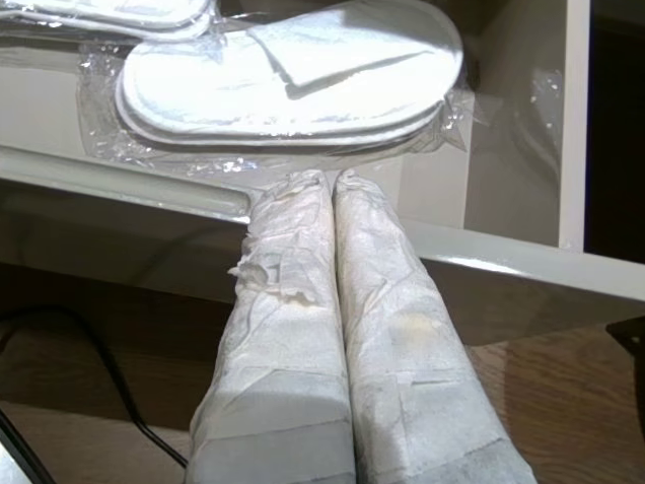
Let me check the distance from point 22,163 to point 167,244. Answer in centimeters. Around 9.1 cm.
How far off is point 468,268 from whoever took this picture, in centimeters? Around 32.2 cm.
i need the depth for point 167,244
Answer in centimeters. Around 35.4 cm.
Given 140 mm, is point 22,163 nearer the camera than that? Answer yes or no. No.
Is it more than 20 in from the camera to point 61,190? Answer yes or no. No.
